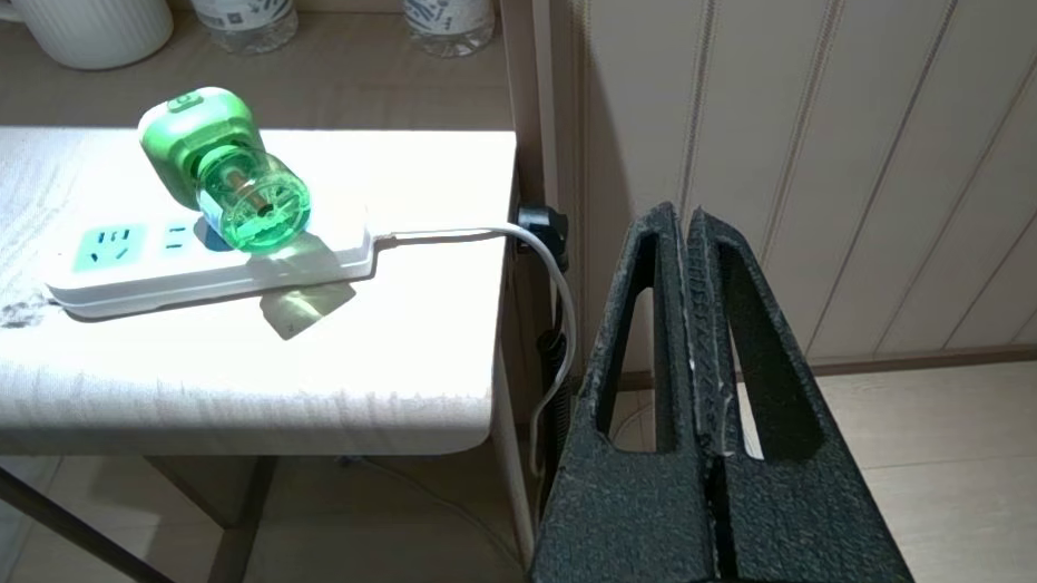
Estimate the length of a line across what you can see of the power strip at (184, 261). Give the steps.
True span ≈ 17.8 cm
Edges: (43, 273), (373, 245)
Apparent span = sqrt((373 - 43)^2 + (273 - 245)^2) = 331 px
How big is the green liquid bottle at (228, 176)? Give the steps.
True span ≈ 8.8 cm
Edges: (172, 100), (280, 247)
Apparent span = sqrt((280 - 172)^2 + (247 - 100)^2) = 182 px
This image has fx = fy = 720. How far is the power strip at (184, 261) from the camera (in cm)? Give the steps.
Distance from the camera = focal length * true span / apparent span = 720 * 17.8 / 331 = 38.7 cm
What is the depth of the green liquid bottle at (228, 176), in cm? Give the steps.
Distance from the camera = focal length * true span / apparent span = 720 * 8.8 / 182 = 34.8 cm
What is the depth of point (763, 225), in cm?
94.1
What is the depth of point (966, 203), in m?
0.93
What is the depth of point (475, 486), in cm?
112.6
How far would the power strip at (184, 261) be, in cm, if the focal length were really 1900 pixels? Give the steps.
Distance from the camera = focal length * true span / apparent span = 1900 * 17.8 / 331 = 102.2 cm
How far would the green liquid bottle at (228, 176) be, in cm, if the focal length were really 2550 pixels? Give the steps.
Distance from the camera = focal length * true span / apparent span = 2550 * 8.8 / 182 = 123.3 cm
